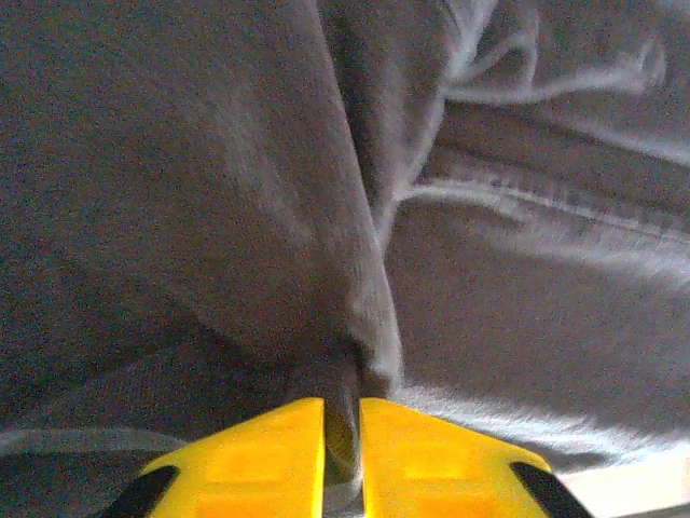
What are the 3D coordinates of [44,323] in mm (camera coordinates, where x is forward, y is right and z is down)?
(91, -64, 14)

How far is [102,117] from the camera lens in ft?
0.281

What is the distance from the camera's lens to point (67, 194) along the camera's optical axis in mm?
87

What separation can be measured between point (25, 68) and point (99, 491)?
3.65 inches

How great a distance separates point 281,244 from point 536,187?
9.6 centimetres

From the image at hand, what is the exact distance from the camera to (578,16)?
0.133m

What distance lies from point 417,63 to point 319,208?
0.041 metres

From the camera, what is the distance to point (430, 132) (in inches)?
4.17

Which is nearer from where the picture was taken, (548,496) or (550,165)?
(548,496)

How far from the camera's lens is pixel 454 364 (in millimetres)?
152

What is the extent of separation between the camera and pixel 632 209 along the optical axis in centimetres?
16.6

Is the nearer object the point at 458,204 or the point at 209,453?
the point at 209,453

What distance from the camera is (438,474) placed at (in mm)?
72

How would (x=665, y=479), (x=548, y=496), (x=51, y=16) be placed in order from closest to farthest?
(x=548, y=496) < (x=51, y=16) < (x=665, y=479)

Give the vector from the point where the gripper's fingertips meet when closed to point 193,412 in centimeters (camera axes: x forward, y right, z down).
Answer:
(0.6, -3.5, 0.1)

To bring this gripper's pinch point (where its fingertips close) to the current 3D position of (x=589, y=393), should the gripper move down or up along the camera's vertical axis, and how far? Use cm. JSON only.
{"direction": "down", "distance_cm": 2.4}

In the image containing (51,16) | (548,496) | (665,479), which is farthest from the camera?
(665,479)

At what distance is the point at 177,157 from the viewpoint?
0.089 meters

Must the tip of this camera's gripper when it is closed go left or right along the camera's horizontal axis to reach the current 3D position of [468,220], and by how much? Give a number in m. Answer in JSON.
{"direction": "right", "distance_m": 0.041}

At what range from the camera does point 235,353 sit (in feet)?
0.335

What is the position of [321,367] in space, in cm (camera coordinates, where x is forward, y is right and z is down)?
(10.3, -0.4, 2.6)

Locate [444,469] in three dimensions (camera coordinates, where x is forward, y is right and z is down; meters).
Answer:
(0.072, 0.018, 0.036)

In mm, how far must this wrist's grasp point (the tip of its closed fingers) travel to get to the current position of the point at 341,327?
21

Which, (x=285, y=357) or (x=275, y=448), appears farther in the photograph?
(x=285, y=357)

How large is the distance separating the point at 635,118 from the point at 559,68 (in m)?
0.044

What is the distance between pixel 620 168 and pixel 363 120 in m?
0.117

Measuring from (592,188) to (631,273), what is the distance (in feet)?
0.158
